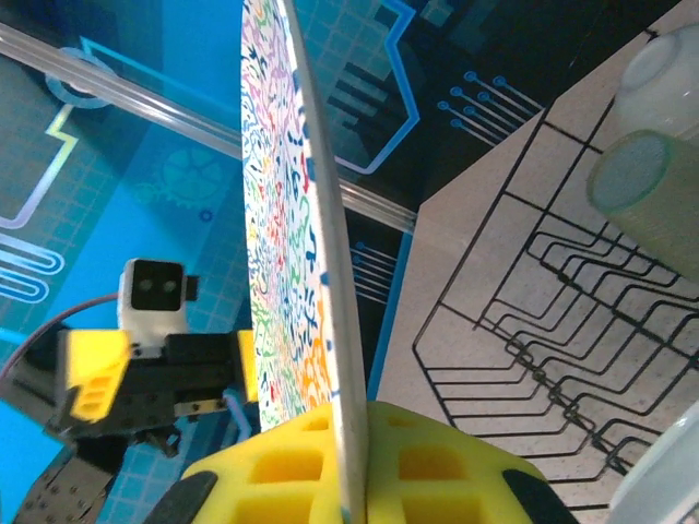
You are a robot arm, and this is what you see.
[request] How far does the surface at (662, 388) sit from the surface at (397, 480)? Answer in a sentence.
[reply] Taking depth into account, the surface at (397, 480) and the surface at (662, 388) are 37.4 centimeters apart.
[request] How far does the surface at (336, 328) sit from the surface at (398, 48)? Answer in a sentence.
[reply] Taking depth into account, the surface at (398, 48) and the surface at (336, 328) are 66.4 centimeters apart.
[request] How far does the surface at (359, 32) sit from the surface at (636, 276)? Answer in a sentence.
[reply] Taking depth into account, the surface at (636, 276) and the surface at (359, 32) are 49.3 centimeters apart.
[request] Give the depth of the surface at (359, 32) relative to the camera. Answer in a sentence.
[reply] The depth of the surface at (359, 32) is 62.6 centimeters.
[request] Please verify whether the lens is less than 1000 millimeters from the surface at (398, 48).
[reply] yes
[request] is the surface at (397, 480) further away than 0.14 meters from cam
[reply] no
